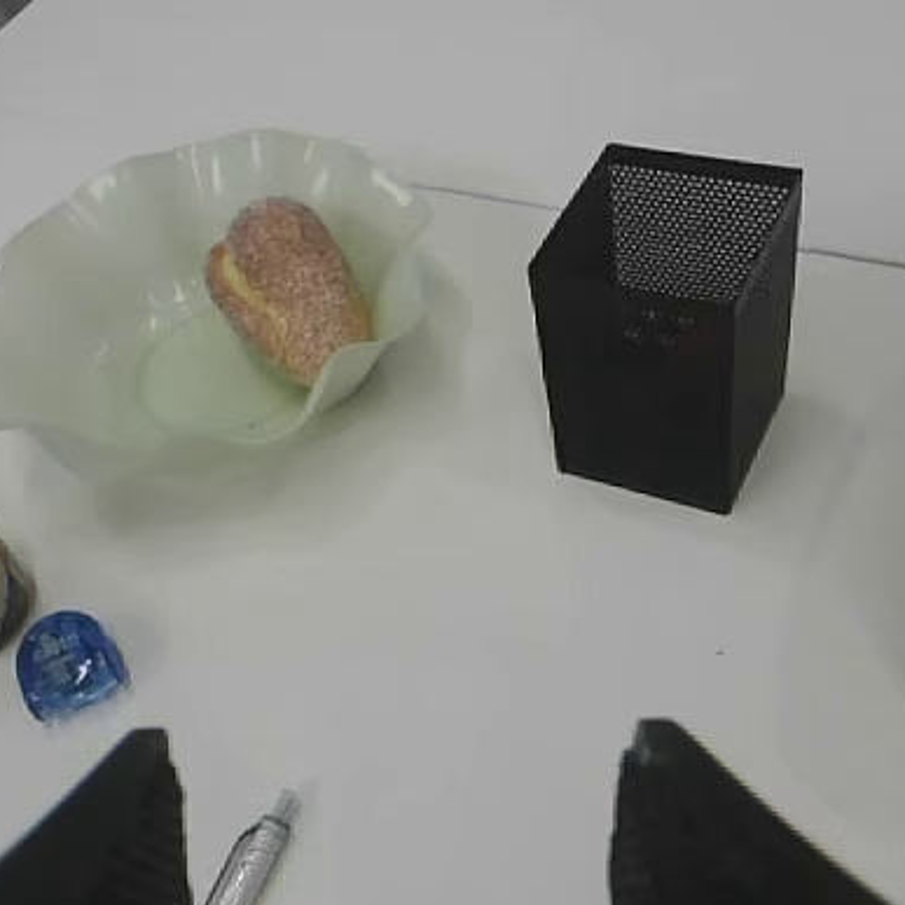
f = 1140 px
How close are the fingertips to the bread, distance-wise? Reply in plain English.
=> Distance from the fingertips to the bread: 39.4cm.
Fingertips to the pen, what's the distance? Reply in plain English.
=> Distance from the claw tips to the pen is estimated at 28.2cm.
